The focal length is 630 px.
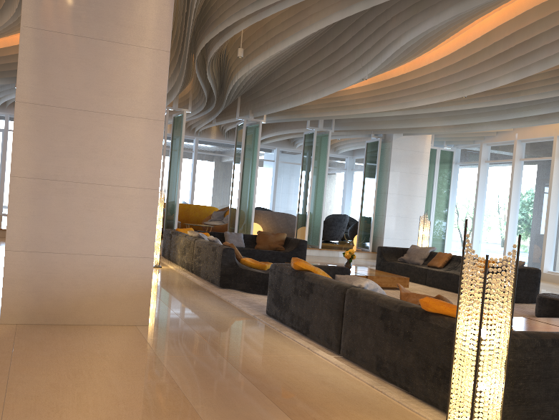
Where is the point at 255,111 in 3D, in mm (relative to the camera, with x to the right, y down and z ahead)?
(-622, -2521, 16421)

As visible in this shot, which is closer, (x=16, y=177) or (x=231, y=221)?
(x=16, y=177)

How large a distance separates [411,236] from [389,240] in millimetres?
728

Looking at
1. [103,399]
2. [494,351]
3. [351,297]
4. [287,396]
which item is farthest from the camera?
[351,297]

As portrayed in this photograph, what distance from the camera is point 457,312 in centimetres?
294

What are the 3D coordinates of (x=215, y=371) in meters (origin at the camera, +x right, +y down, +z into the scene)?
(-0.45, 1.13, 4.41)

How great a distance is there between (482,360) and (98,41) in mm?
4305

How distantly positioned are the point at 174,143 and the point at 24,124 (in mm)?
11152

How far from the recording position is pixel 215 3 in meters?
8.71

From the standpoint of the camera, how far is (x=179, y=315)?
647 cm

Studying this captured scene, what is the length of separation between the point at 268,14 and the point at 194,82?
7.36 meters

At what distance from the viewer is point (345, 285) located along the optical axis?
17.2 feet

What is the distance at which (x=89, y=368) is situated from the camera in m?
4.23

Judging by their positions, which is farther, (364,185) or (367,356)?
(364,185)

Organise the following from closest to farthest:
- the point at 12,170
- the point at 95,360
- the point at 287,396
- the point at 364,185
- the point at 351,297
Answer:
the point at 287,396, the point at 95,360, the point at 351,297, the point at 12,170, the point at 364,185

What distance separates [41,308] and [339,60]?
736 cm

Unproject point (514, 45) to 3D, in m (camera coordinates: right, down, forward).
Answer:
(3.32, -2.32, 9.00)

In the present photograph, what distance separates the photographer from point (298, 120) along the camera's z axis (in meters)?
16.6

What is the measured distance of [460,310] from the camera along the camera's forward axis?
115 inches

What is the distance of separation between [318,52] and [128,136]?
6.39 m

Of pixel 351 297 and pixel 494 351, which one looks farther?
pixel 351 297

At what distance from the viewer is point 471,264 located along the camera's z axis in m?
2.95

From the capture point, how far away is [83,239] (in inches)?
220
